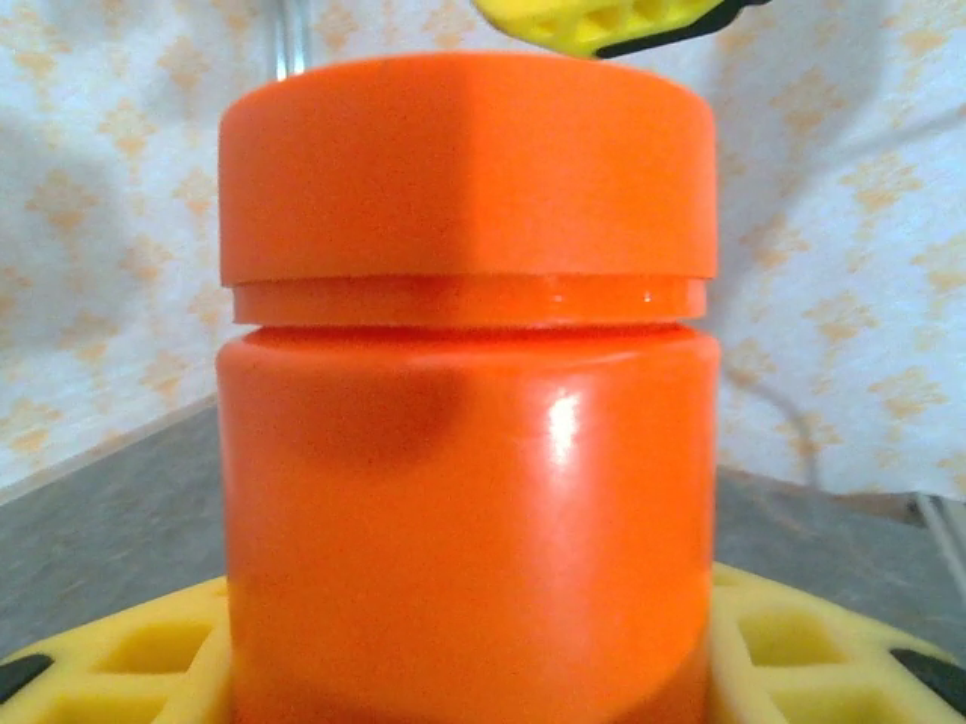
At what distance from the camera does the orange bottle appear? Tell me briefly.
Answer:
The camera is 5.0 cm from the orange bottle.
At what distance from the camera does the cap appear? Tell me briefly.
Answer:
The camera is 5.0 cm from the cap.
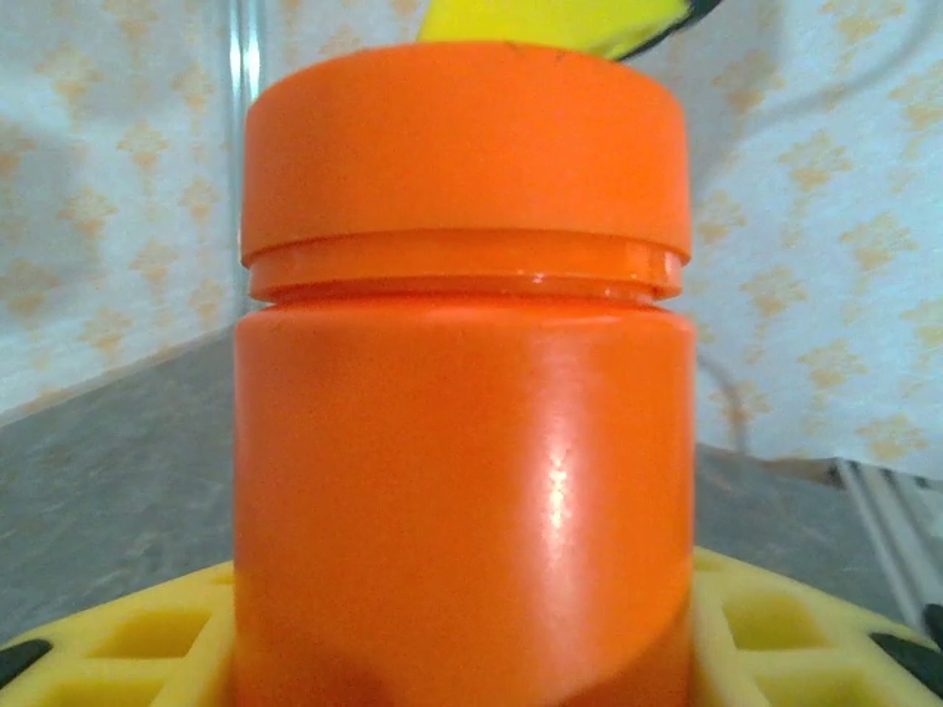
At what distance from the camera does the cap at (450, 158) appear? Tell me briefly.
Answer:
The camera is 4.6 cm from the cap at (450, 158).
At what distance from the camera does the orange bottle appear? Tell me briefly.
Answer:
The camera is 4.7 cm from the orange bottle.
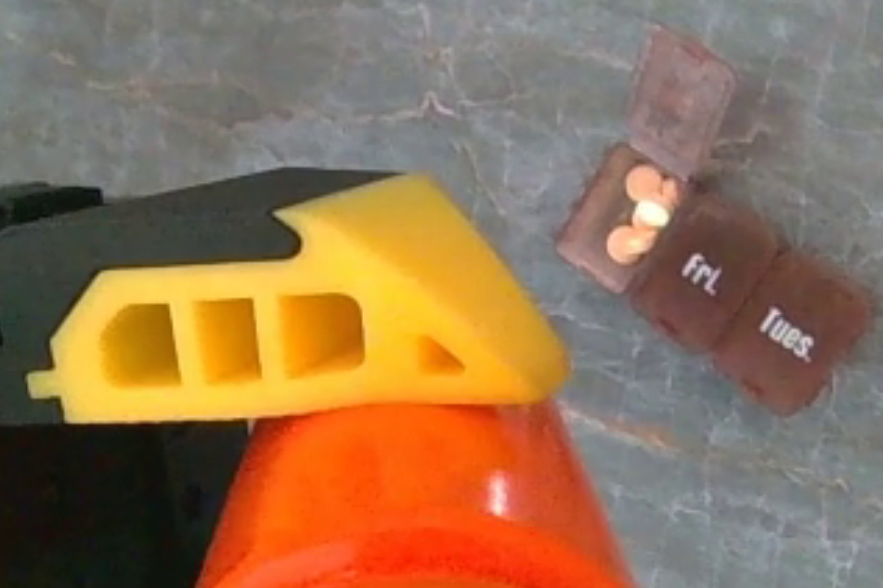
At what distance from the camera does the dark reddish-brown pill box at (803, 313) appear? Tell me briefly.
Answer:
The camera is 28.7 cm from the dark reddish-brown pill box at (803, 313).
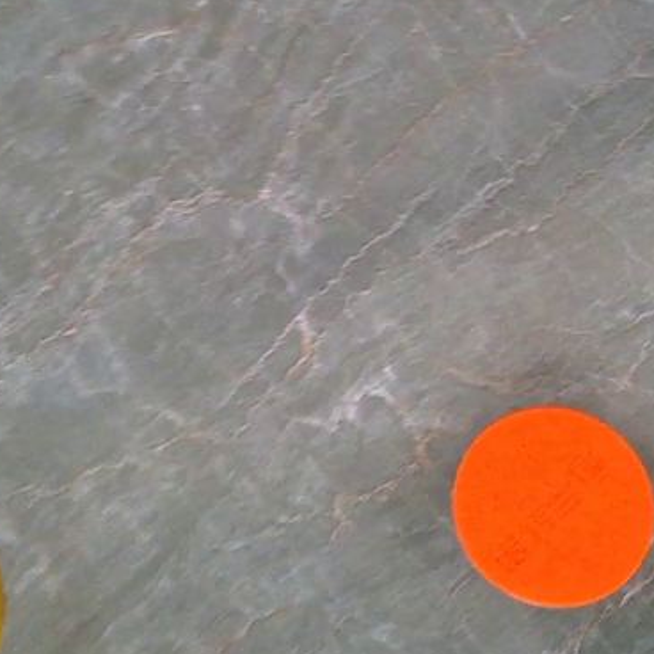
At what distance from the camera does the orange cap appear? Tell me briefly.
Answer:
The camera is 17.8 cm from the orange cap.
